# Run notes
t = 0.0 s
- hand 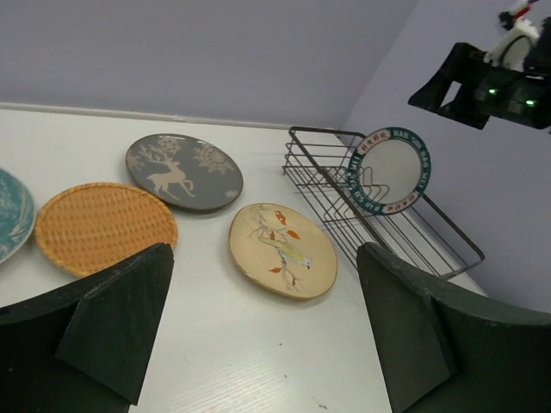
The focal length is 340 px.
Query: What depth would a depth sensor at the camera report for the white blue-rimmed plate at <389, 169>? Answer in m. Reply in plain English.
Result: I'd say 0.667 m.
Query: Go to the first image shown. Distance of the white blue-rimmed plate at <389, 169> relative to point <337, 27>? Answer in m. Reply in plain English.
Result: Around 0.399 m.
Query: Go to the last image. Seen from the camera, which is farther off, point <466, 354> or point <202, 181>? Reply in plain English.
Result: Point <202, 181> is further away.
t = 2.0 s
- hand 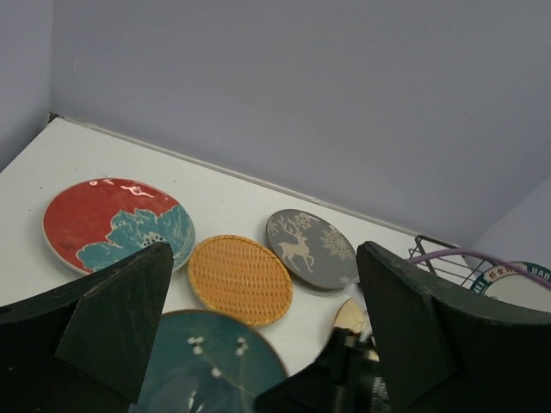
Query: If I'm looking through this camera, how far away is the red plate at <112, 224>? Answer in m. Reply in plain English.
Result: I'd estimate 0.513 m.
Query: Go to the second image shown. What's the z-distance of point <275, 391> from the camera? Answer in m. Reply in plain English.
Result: The depth is 0.337 m.
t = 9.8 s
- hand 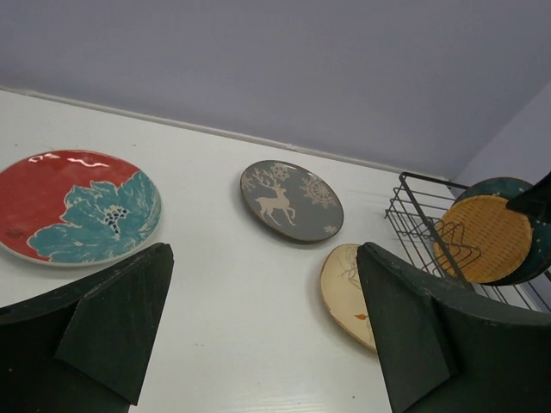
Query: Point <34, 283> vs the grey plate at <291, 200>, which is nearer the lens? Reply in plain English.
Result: Point <34, 283> is nearer.
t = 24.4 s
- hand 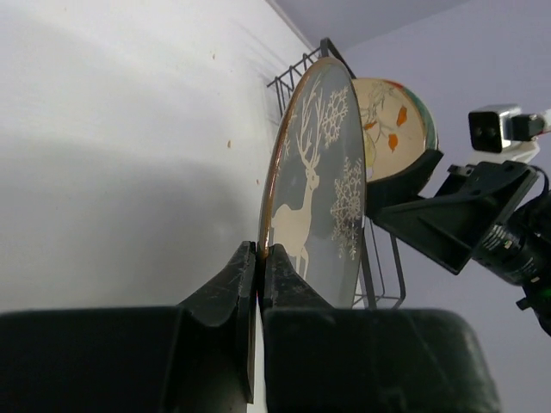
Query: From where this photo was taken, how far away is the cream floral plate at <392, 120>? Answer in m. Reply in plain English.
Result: Somewhere near 0.497 m.
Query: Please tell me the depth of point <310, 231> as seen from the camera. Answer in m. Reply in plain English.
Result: Estimated at 0.204 m.
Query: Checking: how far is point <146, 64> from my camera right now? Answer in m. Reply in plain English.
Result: Somewhere near 0.305 m.
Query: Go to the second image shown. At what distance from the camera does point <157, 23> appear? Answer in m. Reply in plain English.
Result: Roughly 0.597 m.
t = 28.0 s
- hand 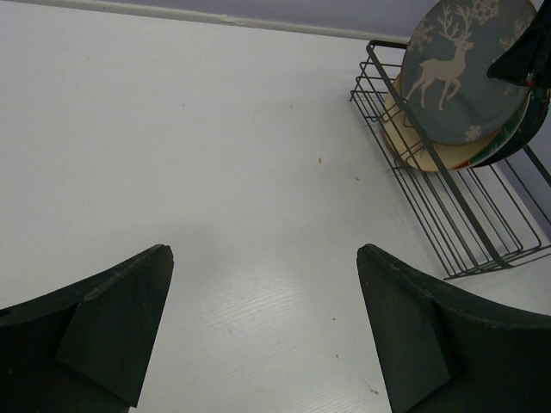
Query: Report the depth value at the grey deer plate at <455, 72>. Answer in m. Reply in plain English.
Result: Approximately 0.483 m.
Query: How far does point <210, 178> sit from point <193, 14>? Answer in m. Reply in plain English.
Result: The distance is about 0.343 m.
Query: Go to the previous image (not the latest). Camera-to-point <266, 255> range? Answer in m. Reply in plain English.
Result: The depth is 0.124 m.
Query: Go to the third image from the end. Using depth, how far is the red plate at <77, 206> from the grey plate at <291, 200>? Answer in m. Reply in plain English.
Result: Roughly 0.357 m.
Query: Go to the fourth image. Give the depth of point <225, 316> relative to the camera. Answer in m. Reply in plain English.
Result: It's roughly 0.069 m from the lens.
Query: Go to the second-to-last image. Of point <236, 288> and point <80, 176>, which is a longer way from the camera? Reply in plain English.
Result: Looks like point <80, 176>.
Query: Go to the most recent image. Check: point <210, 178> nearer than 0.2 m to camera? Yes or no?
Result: no
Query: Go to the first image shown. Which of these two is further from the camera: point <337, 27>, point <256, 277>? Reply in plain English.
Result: I'd go with point <337, 27>.
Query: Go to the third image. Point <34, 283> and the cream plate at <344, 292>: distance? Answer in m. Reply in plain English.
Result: About 0.419 m apart.
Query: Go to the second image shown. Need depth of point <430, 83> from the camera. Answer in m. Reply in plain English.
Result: It's 0.708 m away.
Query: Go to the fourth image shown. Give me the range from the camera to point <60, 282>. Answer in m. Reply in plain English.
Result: Close to 0.203 m.
